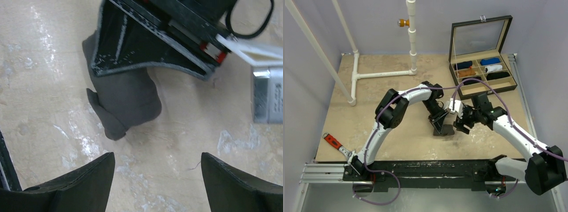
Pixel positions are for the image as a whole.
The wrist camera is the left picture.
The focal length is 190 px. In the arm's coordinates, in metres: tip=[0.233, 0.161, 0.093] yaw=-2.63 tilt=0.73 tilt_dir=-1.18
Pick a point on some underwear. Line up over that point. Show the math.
Underwear: pixel (124, 104)
Where the gripper would land: (149, 137)
Gap right in the image ≈ -0.027 m
Gap up in the image ≈ 0.039 m
Image right, in the arm's axes = (cos(yaw), sin(yaw)) = (cos(-2.63), sin(-2.63)) = (-0.872, -0.490)
Image up, in the arm's axes = (-sin(yaw), cos(yaw)) = (0.490, -0.872)
Move = gap right × image right + gap up × image up = -0.027 × (-0.872, -0.490) + 0.039 × (0.490, -0.872) = (0.043, -0.021) m
Target = tip + move = (0.233, 0.161) + (0.043, -0.021) = (0.276, 0.140) m
Length of the move = √(0.043² + (-0.021)²) = 0.048 m
Lined up before the move (within 0.02 m)? 0.048 ≥ 0.02, so no
